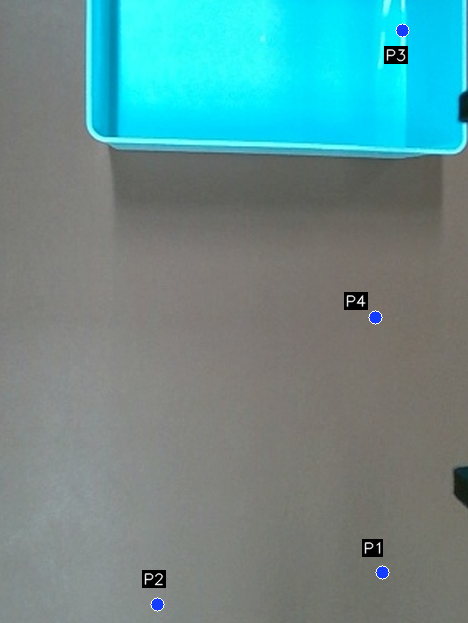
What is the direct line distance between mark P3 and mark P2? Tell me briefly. Around 620 mm.
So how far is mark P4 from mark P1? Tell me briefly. Roughly 269 mm in a straight line.
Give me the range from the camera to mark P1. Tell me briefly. 633 mm from the camera.
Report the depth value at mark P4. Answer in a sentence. The depth is 598 mm.
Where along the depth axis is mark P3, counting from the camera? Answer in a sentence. It's 563 mm away.
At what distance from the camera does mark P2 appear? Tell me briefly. Estimated at 599 mm.
